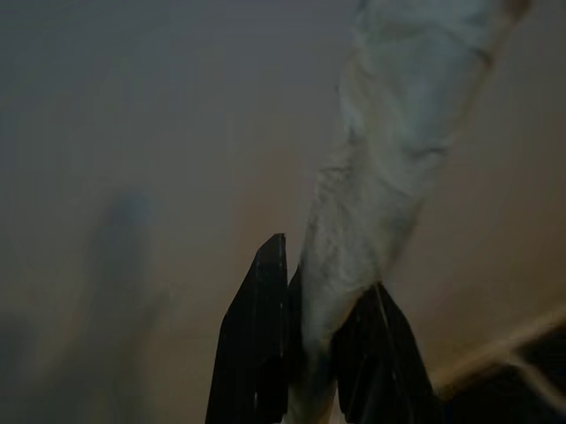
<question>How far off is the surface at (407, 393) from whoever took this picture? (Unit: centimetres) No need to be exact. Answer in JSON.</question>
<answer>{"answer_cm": 6}</answer>
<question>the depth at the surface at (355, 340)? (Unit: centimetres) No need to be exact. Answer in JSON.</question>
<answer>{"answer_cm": 7}</answer>
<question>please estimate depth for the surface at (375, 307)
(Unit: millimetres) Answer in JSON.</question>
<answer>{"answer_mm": 73}</answer>
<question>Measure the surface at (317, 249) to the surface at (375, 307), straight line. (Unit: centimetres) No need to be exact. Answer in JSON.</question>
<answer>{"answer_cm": 2}</answer>
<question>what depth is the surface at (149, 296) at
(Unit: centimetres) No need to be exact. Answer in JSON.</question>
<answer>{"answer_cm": 27}</answer>
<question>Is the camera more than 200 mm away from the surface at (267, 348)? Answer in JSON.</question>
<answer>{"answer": false}</answer>
